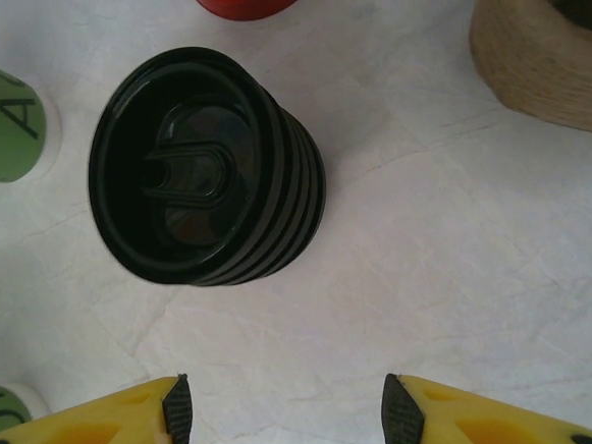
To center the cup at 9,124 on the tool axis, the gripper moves 15.1 cm left and 3.6 cm up.
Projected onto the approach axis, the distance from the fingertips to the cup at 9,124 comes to 15.8 cm.
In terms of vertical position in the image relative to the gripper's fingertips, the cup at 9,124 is further up.
